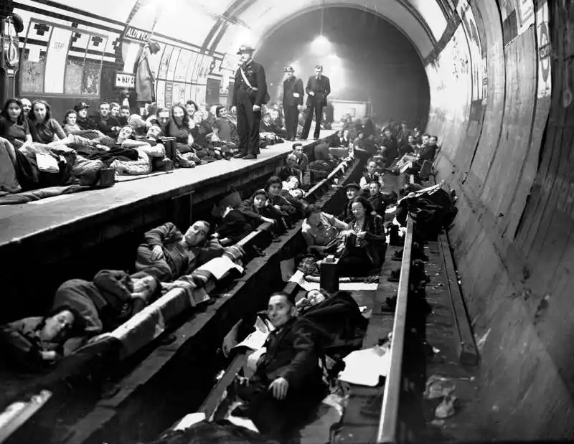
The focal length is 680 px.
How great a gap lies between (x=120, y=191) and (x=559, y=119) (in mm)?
5830

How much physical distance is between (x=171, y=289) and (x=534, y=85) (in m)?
4.17

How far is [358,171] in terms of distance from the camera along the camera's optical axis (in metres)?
22.5

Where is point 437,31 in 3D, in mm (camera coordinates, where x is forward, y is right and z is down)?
(19516, 4328, -5474)

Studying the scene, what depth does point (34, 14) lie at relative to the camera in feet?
38.3

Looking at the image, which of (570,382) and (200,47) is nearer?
(570,382)

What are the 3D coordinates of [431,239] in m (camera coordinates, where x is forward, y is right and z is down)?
(9.99, 2.13, 0.26)

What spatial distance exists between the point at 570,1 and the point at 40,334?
457 cm

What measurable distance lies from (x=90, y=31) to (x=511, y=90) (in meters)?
9.25

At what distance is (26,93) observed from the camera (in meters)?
12.3

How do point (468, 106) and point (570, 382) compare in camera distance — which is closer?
point (570, 382)

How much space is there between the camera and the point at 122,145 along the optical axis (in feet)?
37.2

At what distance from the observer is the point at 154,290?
22.8 ft

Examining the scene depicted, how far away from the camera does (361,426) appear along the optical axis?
452cm

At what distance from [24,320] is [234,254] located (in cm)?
403

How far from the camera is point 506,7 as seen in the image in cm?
755

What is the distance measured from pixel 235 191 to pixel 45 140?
3367 millimetres

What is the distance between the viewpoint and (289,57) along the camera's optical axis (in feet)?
101

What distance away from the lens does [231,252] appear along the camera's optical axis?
29.6 feet

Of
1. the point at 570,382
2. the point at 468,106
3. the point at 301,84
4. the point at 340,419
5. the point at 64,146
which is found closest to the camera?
the point at 570,382

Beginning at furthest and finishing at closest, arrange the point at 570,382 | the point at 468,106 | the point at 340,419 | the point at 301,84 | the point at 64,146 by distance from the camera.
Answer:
the point at 301,84
the point at 468,106
the point at 64,146
the point at 340,419
the point at 570,382

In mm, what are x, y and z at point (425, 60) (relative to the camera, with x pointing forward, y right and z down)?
(27891, 5713, -6643)

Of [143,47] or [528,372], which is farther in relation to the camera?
[143,47]
